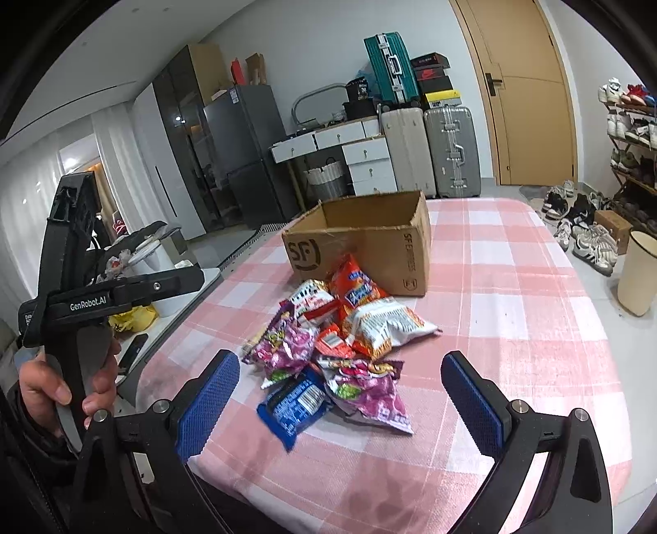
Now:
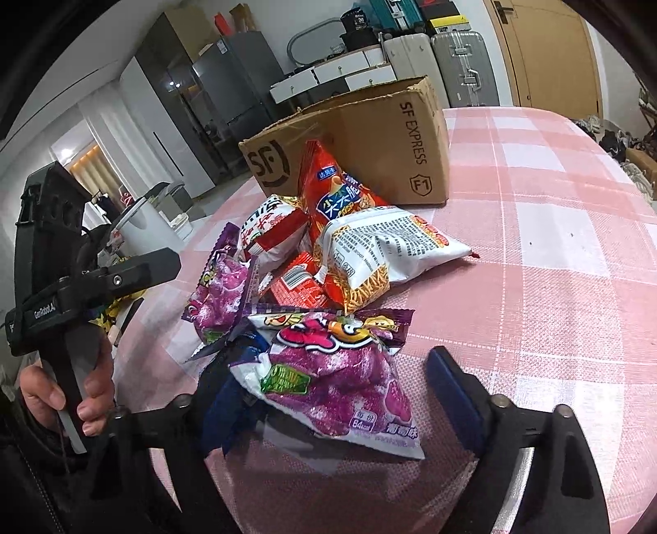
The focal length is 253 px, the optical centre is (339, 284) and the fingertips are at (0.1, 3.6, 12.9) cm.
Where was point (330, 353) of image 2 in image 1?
[369, 379]
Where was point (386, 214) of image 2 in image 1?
[390, 306]
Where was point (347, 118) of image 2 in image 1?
[368, 238]
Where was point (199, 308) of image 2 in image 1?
[269, 355]
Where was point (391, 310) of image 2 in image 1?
[391, 361]
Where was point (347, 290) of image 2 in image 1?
[370, 349]
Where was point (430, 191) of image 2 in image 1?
[415, 288]
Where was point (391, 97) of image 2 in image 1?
[399, 230]
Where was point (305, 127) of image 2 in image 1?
[338, 236]
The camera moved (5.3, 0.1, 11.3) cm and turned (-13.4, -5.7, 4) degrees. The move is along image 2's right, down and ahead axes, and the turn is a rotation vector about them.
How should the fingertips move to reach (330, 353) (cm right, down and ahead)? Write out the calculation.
Same point in image 1: (369, 379)
Lens distortion: small
Without the rotation = (369, 379) rotated by (13.4, 5.7, -4) degrees = (397, 314)
Shift in x = 397 - 330 = 67 px
Pixels from centre = 397 - 339 = 58 px
Depth = (focal length * move right - pixels from centre * move ahead) / shift = (253 * 5.3 - 58 * 11.3) / 67 = (1340.9 - 655.4) / 67 = 685.5 / 67 = 10.2 cm
Right of the camera = (x - centre x) * depth / focal length = (330 - 339) * 10.2 / 253 = -0.4 cm
Down from the camera = (y - centre y) * depth / focal length = (353 - 284) * 10.2 / 253 = 2.8 cm
From the fingertips = (right, down, depth) - fingertips = (-0.4, 2.8, 10.2) - (0.1, 3.6, 12.9) = (-0.5, -0.8, -2.7) cm
Between the fingers? maybe
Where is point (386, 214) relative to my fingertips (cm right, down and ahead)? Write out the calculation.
Same point in image 1: (390, 306)
Lens distortion: too large to triangulate
Estimated depth: about 16.1 cm
Right of the camera: about 3.1 cm
Down from the camera: about -4.6 cm
From the fingertips = (right, down, depth) - fingertips = (3.1, -4.6, 16.1) - (0.1, 3.6, 12.9) = (3.0, -8.2, 3.2) cm
Between the fingers? no
